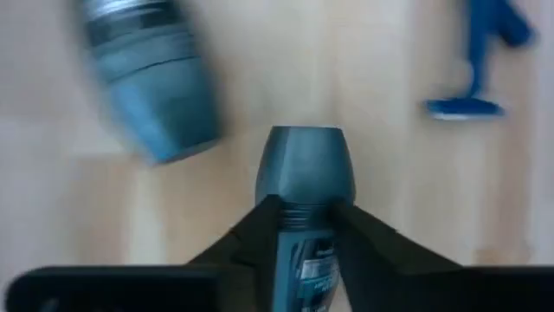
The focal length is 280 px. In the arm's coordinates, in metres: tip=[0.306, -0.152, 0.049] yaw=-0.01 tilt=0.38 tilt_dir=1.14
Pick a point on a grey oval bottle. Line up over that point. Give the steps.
Grey oval bottle: pixel (304, 173)
Spot straight below the gripper: (305, 207)
Gap right in the image ≈ -0.002 m
Gap up in the image ≈ 0.013 m
Image right, in the arm's axes = (cos(yaw), sin(yaw)) = (cos(-0.01), sin(-0.01)) = (1.000, -0.010)
Image up, in the arm's axes = (-sin(yaw), cos(yaw)) = (0.010, 1.000)
Move = gap right × image right + gap up × image up = -0.002 × (1.000, -0.010) + 0.013 × (0.010, 1.000) = (-0.002, 0.013) m
Target = tip + move = (0.306, -0.152) + (-0.002, 0.013) = (0.304, -0.139) m
Distance to move = √((-0.002)² + 0.013²) = 0.013 m
Already lined up (within 0.02 m)? 0.013 < 0.02, so yes
